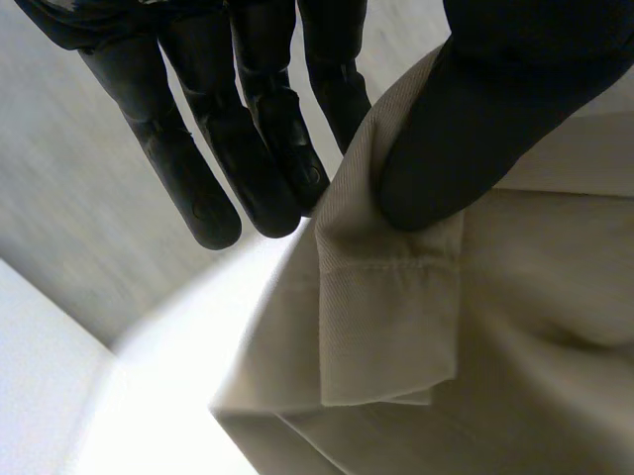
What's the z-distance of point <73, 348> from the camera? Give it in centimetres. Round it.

Approximately 57 cm.

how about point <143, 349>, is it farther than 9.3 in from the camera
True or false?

True.

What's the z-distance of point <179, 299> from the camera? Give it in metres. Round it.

Approximately 0.63 m.

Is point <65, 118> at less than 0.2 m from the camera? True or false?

False.

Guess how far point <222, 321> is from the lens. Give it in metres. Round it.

Approximately 0.48 m.

